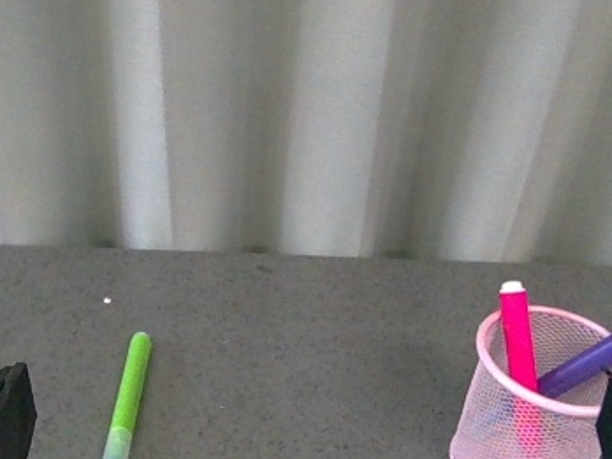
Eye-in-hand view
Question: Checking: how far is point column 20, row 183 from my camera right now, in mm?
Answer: 613 mm

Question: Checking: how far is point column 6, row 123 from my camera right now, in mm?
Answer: 578 mm

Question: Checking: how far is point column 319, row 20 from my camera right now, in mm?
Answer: 556 mm

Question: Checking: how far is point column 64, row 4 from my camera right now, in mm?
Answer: 554 mm

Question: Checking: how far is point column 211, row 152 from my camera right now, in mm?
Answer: 608 mm

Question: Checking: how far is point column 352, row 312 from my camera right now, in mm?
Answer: 596 mm

